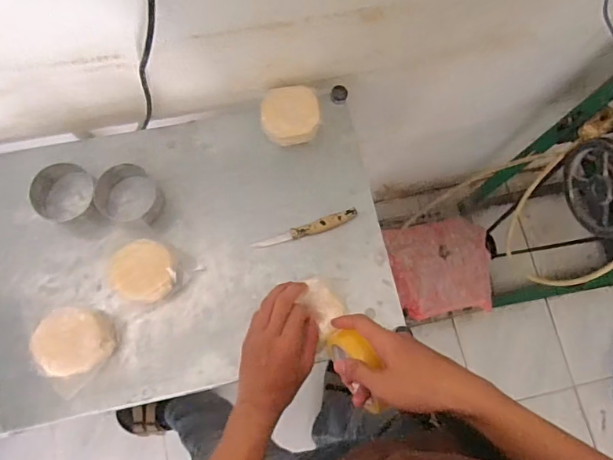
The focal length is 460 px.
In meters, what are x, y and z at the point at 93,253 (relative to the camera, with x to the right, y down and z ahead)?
(-0.301, 0.034, 0.644)

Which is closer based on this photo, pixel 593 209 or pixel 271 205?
pixel 271 205

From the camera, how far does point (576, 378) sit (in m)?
1.343

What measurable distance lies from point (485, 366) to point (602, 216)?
0.714 meters

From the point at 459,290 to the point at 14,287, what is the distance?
970 mm

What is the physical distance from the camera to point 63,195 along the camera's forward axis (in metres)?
0.655

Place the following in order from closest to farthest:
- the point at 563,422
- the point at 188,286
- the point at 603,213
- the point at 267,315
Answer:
the point at 267,315 → the point at 188,286 → the point at 603,213 → the point at 563,422

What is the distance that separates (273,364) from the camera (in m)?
0.520

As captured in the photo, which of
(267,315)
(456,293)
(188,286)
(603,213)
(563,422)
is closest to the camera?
(267,315)

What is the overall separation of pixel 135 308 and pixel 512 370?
1119 mm

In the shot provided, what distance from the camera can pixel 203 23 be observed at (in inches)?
21.44

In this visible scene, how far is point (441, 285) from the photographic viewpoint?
1170 mm

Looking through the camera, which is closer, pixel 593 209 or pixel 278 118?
pixel 278 118

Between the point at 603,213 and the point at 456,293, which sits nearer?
the point at 603,213

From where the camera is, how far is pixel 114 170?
633 mm

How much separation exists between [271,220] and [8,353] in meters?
0.394

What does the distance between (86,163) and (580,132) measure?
2.758 ft

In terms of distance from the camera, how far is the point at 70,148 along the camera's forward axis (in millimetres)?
692

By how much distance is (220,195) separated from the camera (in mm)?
673

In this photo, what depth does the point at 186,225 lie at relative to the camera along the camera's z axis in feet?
2.169

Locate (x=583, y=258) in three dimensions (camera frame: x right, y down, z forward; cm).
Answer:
(92.3, 9.6, 152.3)

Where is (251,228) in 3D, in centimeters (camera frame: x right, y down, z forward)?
(-7.9, -0.2, 65.8)

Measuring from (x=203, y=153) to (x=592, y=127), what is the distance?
671 millimetres
